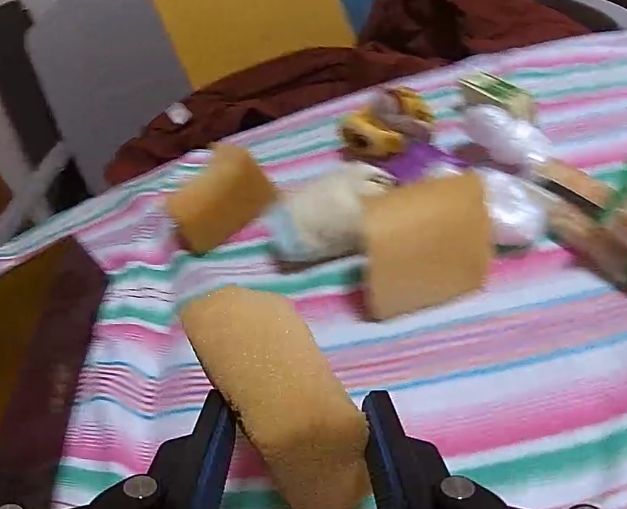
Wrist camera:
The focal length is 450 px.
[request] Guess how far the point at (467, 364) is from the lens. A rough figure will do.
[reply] around 8 inches
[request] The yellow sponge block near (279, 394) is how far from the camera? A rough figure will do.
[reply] around 4 inches
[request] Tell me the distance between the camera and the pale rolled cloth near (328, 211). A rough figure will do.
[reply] around 10 inches
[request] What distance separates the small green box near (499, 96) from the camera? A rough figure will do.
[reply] around 13 inches
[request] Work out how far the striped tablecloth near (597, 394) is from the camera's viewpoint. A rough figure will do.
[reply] around 6 inches
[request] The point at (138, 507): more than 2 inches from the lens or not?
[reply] yes
